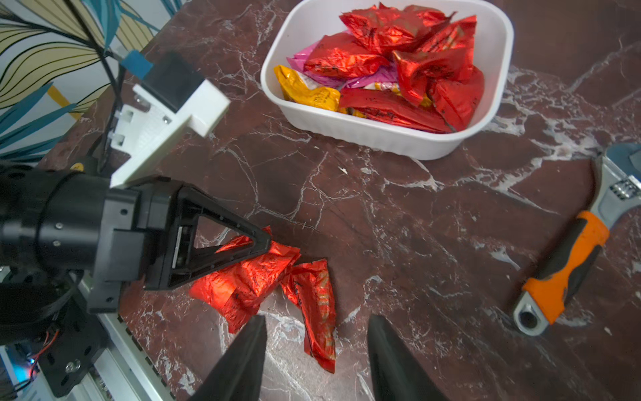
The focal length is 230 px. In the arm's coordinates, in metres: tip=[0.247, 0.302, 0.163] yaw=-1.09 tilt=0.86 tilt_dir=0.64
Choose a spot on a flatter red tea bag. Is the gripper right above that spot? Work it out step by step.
Flatter red tea bag: pixel (315, 305)
Spot straight below the gripper: (341, 307)
Gap right in the image ≈ -0.024 m
Gap up in the image ≈ 0.002 m
Image right, in the arm's axes = (cos(yaw), sin(yaw)) = (cos(-1.09), sin(-1.09)) = (0.462, -0.887)
Image up, in the arm's axes = (-sin(yaw), cos(yaw)) = (0.887, 0.462)
Move = gap right · image right + gap up · image up = -0.024 · (0.462, -0.887) + 0.002 · (0.887, 0.462) = (-0.009, 0.022) m
Goal = tip + move = (0.247, 0.302) + (-0.009, 0.022) = (0.238, 0.324) m
Length of the move = √((-0.009)² + 0.022²) = 0.024 m
Lined up (within 0.02 m)? 0.024 ≥ 0.02, so no
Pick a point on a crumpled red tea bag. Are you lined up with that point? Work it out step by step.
Crumpled red tea bag: pixel (249, 285)
Spot straight below the gripper: (341, 307)
Gap right in the image ≈ -0.072 m
Gap up in the image ≈ 0.017 m
Image right, in the arm's axes = (cos(yaw), sin(yaw)) = (cos(-1.09), sin(-1.09)) = (0.462, -0.887)
Image up, in the arm's axes = (-sin(yaw), cos(yaw)) = (0.887, 0.462)
Move = gap right · image right + gap up · image up = -0.072 · (0.462, -0.887) + 0.017 · (0.887, 0.462) = (-0.018, 0.072) m
Goal = tip + move = (0.247, 0.302) + (-0.018, 0.072) = (0.229, 0.374) m
Length of the move = √((-0.018)² + 0.072²) = 0.074 m
Lined up (within 0.02 m)? 0.074 ≥ 0.02, so no
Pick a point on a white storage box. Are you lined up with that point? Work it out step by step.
White storage box: pixel (381, 138)
Spot straight below the gripper: (341, 307)
Gap right in the image ≈ 0.050 m
Gap up in the image ≈ 0.154 m
Image right, in the arm's axes = (cos(yaw), sin(yaw)) = (cos(-1.09), sin(-1.09)) = (0.462, -0.887)
Image up, in the arm's axes = (-sin(yaw), cos(yaw)) = (0.887, 0.462)
Move = gap right · image right + gap up · image up = 0.050 · (0.462, -0.887) + 0.154 · (0.887, 0.462) = (0.160, 0.027) m
Goal = tip + move = (0.247, 0.302) + (0.160, 0.027) = (0.407, 0.329) m
Length of the move = √(0.160² + 0.027²) = 0.162 m
Lined up (within 0.02 m)? 0.162 ≥ 0.02, so no
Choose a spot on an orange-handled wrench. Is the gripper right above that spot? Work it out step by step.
Orange-handled wrench: pixel (568, 263)
Spot straight below the gripper: (341, 307)
Gap right in the image ≈ 0.198 m
Gap up in the image ≈ 0.036 m
Image right, in the arm's axes = (cos(yaw), sin(yaw)) = (cos(-1.09), sin(-1.09)) = (0.462, -0.887)
Image up, in the arm's axes = (-sin(yaw), cos(yaw)) = (0.887, 0.462)
Move = gap right · image right + gap up · image up = 0.198 · (0.462, -0.887) + 0.036 · (0.887, 0.462) = (0.123, -0.159) m
Goal = tip + move = (0.247, 0.302) + (0.123, -0.159) = (0.370, 0.143) m
Length of the move = √(0.123² + (-0.159)²) = 0.201 m
Lined up (within 0.02 m)? 0.201 ≥ 0.02, so no
